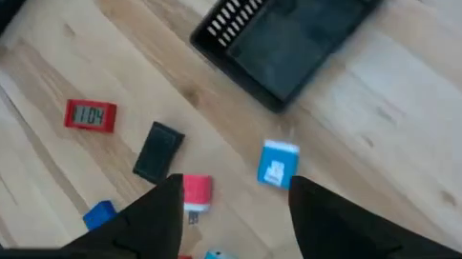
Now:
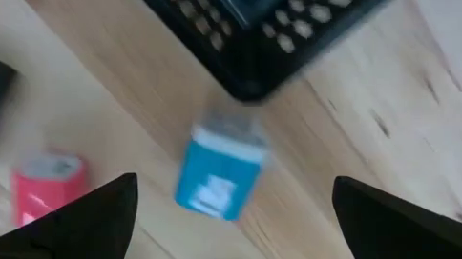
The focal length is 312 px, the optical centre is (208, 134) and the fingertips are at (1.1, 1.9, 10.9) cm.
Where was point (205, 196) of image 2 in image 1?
[271, 173]
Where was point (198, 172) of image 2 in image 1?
[267, 161]
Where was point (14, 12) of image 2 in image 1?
[187, 111]
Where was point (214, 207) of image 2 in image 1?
[276, 178]
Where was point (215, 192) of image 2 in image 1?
[275, 170]
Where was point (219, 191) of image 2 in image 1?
[277, 169]
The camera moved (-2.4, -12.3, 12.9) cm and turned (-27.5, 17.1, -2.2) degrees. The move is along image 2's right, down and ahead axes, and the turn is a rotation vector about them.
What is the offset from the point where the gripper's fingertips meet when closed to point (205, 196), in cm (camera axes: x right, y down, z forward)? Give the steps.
Match in image 1: (271, 173)
Lens distortion: small
With the camera's turn undone = (271, 173) rotated by (27.5, -17.1, 2.2) degrees = (177, 18)
Parallax in y = 18 − 196 = -178 px
Pixels from centre = 18 − 134 = -116 px
Depth = (focal length × move down − pixels from centre × move ahead) / parallax = (312 × (-12.3) − (-116) × 12.9) / (-178) = (-3837.6 − (-1496.4)) / (-178) = -2341.2 / (-178) = 13.2 cm
Right of the camera = (x − centre x) × depth / focal length = (205 − 208) × 13.2 / 312 = -0.1 cm
Down from the camera = (y − centre y) × depth / focal length = (196 − 134) × 13.2 / 312 = 2.6 cm
From the fingertips = (right, down, depth) − fingertips = (-0.1, 2.6, 13.2) − (1.1, 1.9, 10.9) = (-1.2, 0.7, 2.3) cm
If I closed now, would that point be between the fingertips? no
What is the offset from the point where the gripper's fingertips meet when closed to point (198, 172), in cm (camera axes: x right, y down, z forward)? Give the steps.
Match in image 1: (267, 161)
Lens distortion: small
With the camera's turn undone = (267, 161) rotated by (27.5, -17.1, 2.2) degrees = (174, 4)
Parallax in y = 4 − 172 = -168 px
Pixels from centre = 4 − 134 = -130 px
Depth = (focal length × move down − pixels from centre × move ahead) / parallax = (312 × (-12.3) − (-130) × 12.9) / (-168) = (-3837.6 − (-1677)) / (-168) = -2160.6 / (-168) = 12.9 cm
Right of the camera = (x − centre x) × depth / focal length = (198 − 208) × 12.9 / 312 = -0.4 cm
Down from the camera = (y − centre y) × depth / focal length = (172 − 134) × 12.9 / 312 = 1.6 cm
From the fingertips = (right, down, depth) − fingertips = (-0.4, 1.6, 12.9) − (1.1, 1.9, 10.9) = (-1.5, -0.3, 2.0) cm
If I closed now, would that point be between the fingertips? no
